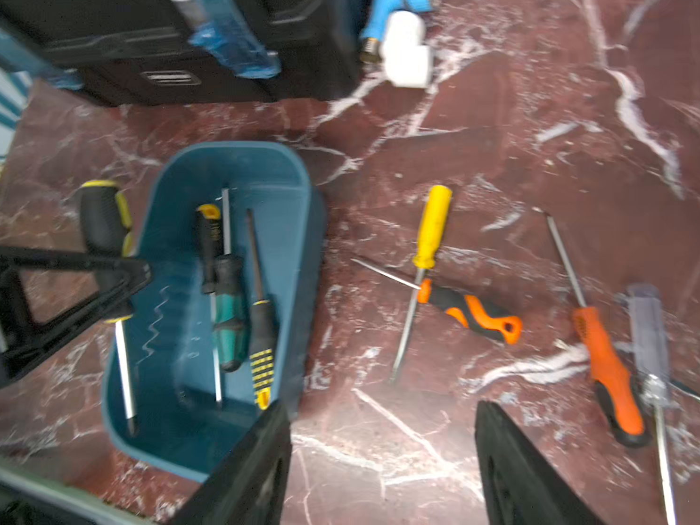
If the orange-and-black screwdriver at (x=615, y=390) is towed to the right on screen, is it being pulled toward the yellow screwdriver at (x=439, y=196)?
No
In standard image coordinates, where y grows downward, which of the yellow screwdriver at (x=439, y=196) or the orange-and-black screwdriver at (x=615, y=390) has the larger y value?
The orange-and-black screwdriver
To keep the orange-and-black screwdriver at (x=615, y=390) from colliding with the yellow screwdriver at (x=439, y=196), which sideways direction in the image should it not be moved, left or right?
Left
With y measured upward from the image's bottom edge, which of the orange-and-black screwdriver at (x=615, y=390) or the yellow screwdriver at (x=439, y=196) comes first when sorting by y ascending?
The orange-and-black screwdriver
